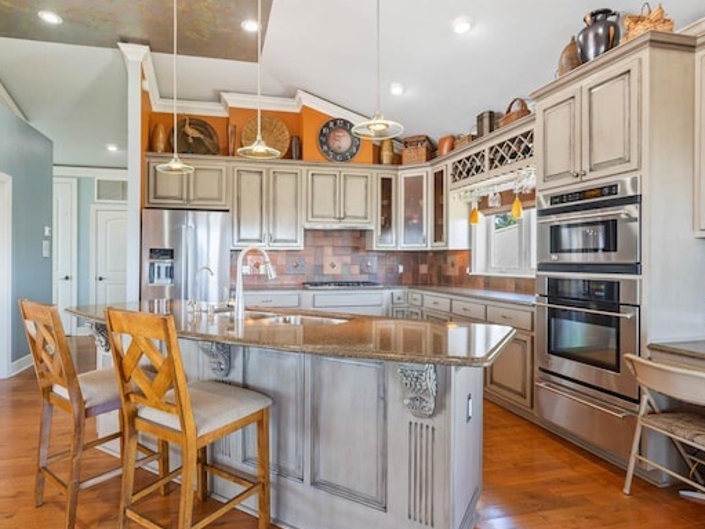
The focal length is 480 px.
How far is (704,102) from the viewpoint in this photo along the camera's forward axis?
2317 mm

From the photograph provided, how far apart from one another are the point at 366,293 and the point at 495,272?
135cm

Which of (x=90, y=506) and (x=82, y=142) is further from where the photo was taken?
(x=82, y=142)

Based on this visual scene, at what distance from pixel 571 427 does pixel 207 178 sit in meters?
4.06

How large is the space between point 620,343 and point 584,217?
2.40 ft

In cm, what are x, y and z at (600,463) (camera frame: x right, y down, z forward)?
(144, 115, 269)

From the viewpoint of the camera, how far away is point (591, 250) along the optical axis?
268 cm

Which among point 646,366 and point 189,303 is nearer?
point 646,366

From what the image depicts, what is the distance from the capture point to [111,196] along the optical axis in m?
7.54

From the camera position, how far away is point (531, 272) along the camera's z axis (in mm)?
4119

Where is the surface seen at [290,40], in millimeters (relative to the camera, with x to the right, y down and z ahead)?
(-552, -2005, 4331)

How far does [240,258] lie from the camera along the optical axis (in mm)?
2227

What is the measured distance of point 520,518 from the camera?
2.16 meters

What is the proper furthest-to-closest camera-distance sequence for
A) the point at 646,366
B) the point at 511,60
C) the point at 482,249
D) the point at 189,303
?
the point at 482,249, the point at 511,60, the point at 189,303, the point at 646,366

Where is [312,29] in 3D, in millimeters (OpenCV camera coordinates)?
(-331, -1970, 4047)

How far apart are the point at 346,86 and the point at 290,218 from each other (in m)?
1.48

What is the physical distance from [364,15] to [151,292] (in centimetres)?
300

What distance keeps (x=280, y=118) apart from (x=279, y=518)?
14.3 feet

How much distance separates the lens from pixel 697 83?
234cm

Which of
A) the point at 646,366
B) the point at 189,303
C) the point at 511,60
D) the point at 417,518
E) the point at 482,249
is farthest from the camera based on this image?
the point at 482,249

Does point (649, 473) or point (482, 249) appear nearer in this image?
point (649, 473)

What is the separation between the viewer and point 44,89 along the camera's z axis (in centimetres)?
541

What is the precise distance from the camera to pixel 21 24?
14.0 feet
